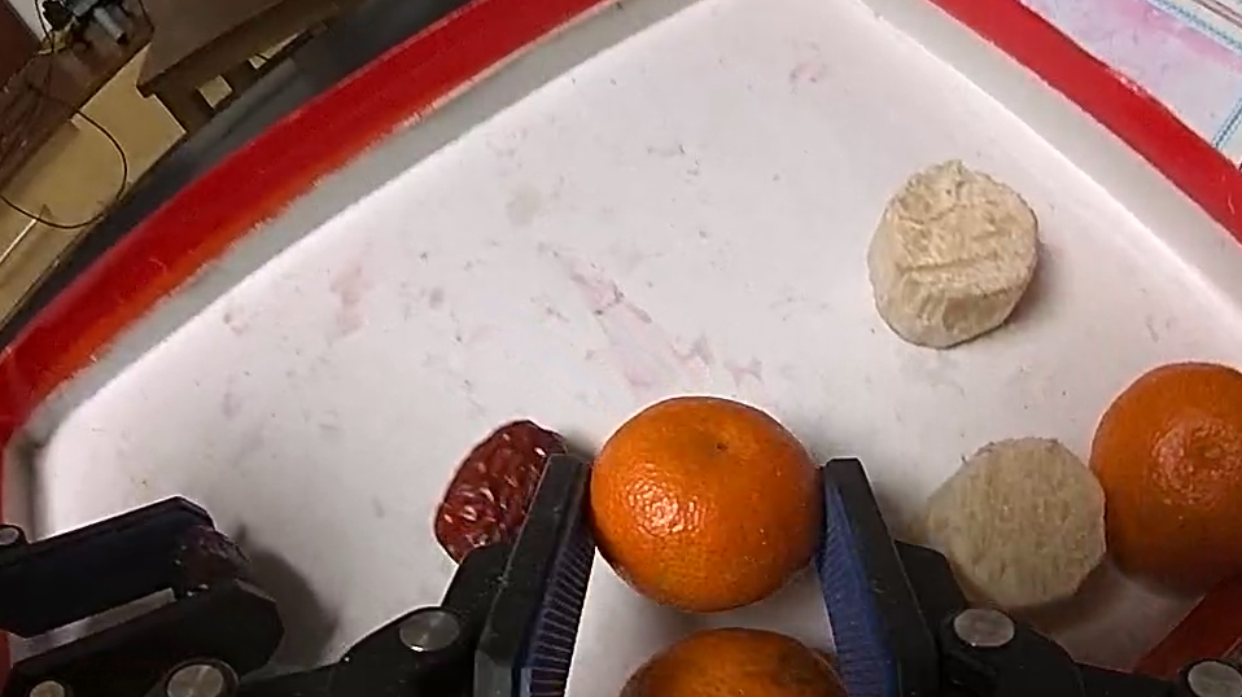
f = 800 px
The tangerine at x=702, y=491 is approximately 3.3 centimetres in width.
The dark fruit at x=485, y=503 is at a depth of 12.9 centimetres.
